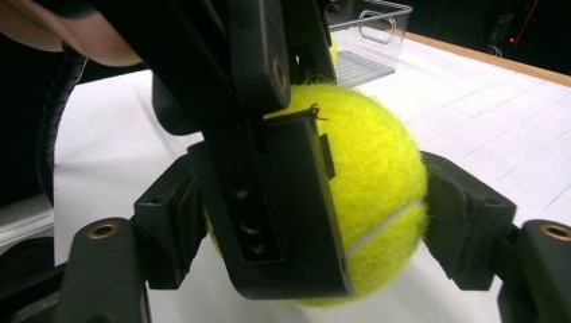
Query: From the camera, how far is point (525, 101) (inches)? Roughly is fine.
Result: About 12 inches from the camera.
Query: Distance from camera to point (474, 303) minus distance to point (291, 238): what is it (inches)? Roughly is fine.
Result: That's about 3 inches.
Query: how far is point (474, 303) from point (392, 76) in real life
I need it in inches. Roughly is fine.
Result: Roughly 11 inches.
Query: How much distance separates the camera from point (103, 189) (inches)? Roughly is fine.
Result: The camera is 8 inches from point (103, 189).
